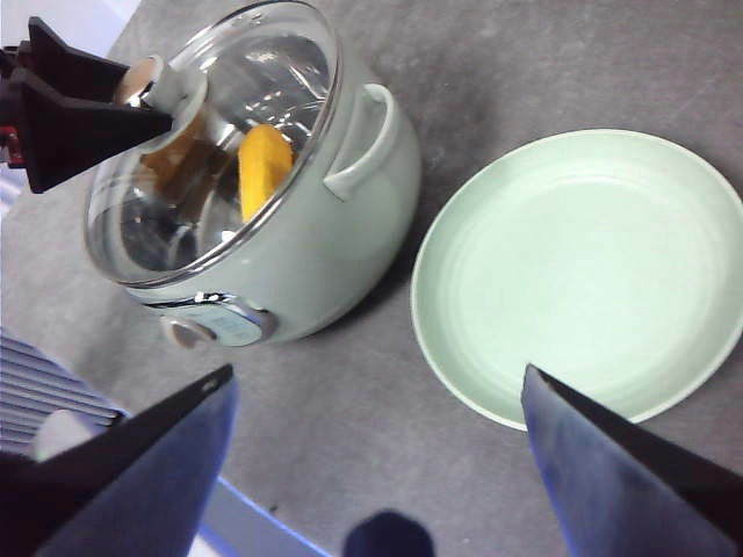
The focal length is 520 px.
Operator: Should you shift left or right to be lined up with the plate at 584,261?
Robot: right
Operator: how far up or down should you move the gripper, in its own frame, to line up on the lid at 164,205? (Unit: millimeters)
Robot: 35 millimeters down
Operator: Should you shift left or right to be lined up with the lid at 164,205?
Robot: left
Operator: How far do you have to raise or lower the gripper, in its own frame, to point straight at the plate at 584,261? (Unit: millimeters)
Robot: 40 millimeters down
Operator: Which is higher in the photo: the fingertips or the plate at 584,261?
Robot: the plate at 584,261
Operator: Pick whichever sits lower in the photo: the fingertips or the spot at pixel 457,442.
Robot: the spot at pixel 457,442
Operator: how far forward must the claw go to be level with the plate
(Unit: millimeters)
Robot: 200 millimeters
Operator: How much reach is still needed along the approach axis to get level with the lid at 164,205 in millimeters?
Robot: 335 millimeters
